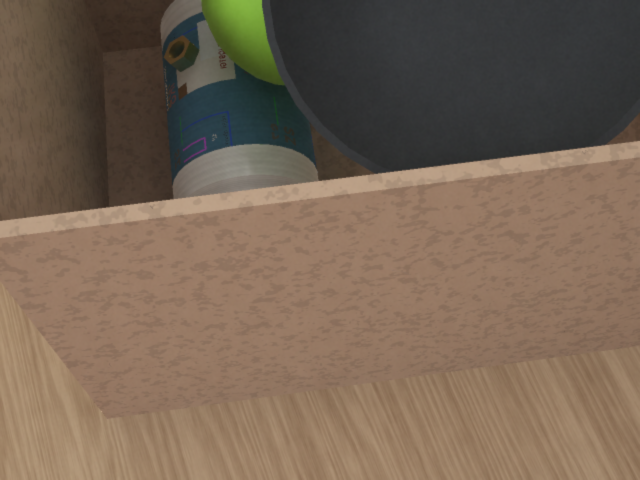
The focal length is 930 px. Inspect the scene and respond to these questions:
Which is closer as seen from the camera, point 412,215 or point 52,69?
point 412,215

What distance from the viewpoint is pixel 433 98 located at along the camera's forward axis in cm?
33.6

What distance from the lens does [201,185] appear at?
37.9 centimetres

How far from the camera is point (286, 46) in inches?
12.92

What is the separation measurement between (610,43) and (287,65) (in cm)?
11.0

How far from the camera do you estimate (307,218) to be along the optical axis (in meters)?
0.262

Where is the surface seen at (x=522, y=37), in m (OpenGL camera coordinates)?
(0.071, 0.071, -0.327)

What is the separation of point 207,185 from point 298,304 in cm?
8.5

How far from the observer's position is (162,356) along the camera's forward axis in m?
0.342

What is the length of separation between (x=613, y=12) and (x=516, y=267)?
0.092 meters

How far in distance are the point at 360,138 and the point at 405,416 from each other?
0.134 metres

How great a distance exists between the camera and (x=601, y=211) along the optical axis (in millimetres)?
284

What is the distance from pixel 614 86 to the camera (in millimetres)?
308

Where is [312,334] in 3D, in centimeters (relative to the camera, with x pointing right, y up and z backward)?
(-0.3, -3.5, -34.3)

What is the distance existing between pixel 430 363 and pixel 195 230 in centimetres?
16.6

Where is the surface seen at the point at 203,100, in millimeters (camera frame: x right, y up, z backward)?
(-50, 59, -395)

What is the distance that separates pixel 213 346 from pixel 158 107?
0.171 meters

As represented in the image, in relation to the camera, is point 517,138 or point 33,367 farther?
point 33,367

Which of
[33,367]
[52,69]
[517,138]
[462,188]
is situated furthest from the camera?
[33,367]

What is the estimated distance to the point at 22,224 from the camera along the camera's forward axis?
0.250 m

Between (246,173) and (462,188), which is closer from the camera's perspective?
(462,188)

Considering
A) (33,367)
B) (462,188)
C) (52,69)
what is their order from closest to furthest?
(462,188) < (52,69) < (33,367)

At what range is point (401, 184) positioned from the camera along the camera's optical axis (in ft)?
0.833
